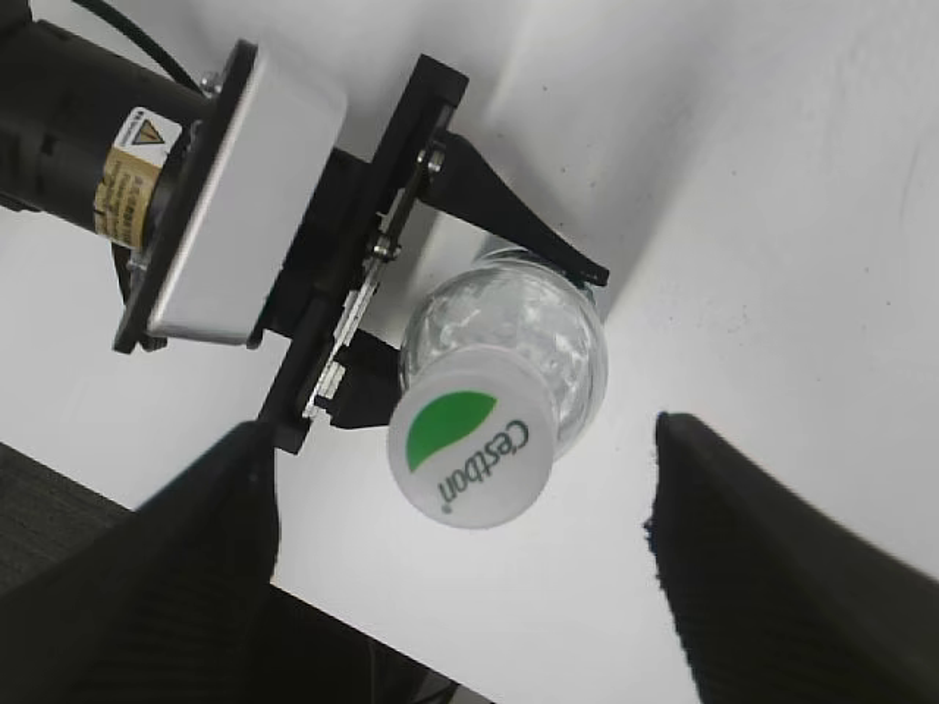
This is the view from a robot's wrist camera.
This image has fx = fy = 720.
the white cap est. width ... 3.0 cm
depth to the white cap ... 12.7 cm
